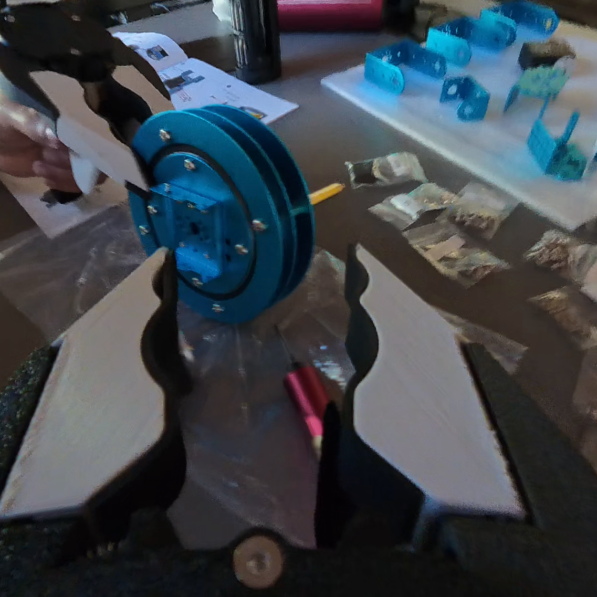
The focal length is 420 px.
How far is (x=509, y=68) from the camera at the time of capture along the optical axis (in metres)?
0.469

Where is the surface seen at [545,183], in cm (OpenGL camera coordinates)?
(18.6, 8.9, -34.0)

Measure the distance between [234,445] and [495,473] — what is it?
6.69 inches

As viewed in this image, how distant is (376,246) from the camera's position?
308 mm

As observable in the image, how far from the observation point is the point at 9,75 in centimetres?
22.5

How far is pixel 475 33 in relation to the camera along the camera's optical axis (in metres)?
0.507

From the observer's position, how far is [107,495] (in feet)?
0.201

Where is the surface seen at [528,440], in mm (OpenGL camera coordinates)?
(38, -24, -75)

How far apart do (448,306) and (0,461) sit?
0.820 feet

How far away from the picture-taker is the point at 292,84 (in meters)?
0.487

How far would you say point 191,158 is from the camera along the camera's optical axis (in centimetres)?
20.7

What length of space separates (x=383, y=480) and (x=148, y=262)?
0.273 ft

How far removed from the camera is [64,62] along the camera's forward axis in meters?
0.253
